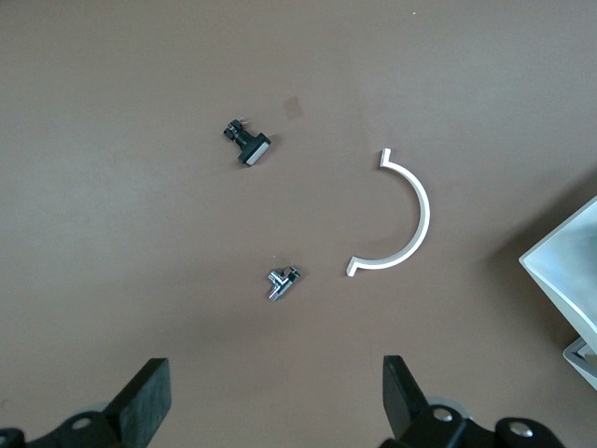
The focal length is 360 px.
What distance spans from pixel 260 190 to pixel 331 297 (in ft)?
0.645

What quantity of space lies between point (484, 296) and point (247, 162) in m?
0.413

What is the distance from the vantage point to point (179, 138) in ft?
1.762

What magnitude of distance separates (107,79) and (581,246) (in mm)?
698

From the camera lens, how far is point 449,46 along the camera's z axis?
0.508 meters

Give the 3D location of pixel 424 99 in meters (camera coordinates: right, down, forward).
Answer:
(0.178, -0.185, 0.518)

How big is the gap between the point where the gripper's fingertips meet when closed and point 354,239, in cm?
39.8

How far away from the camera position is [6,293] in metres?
0.578

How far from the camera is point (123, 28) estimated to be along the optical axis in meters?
0.518

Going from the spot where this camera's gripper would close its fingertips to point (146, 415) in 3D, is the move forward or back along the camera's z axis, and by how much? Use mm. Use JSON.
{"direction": "back", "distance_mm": 36}

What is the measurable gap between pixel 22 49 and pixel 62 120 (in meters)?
0.112

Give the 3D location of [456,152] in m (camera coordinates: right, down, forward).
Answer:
(0.227, -0.110, 0.527)

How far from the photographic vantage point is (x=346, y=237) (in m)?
0.549

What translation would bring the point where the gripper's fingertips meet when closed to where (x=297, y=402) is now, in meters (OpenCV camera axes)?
(0.003, 0.224, 0.425)

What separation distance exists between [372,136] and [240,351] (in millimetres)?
392

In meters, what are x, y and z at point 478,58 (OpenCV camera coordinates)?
(0.252, -0.241, 0.509)

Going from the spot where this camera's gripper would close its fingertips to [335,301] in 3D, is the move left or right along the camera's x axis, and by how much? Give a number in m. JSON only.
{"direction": "right", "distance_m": 0.063}

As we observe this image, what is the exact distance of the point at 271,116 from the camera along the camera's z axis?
20.81 inches

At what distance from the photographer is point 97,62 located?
526 millimetres

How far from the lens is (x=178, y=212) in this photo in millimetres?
552

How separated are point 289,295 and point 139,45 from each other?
43.2cm

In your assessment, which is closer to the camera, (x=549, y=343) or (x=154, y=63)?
(x=154, y=63)

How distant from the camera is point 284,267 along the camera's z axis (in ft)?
1.832

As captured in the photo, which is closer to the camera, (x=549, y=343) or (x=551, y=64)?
(x=551, y=64)
